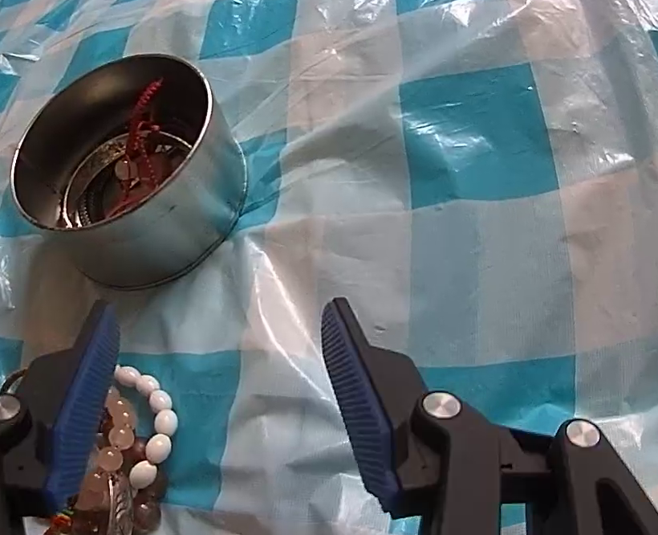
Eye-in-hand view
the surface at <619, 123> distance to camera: 150 millimeters.
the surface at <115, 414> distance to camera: 147 millimeters.
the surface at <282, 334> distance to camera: 168 millimeters.
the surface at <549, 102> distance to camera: 167 millimeters.
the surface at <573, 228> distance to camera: 151 millimeters.
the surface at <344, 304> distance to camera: 125 millimeters.
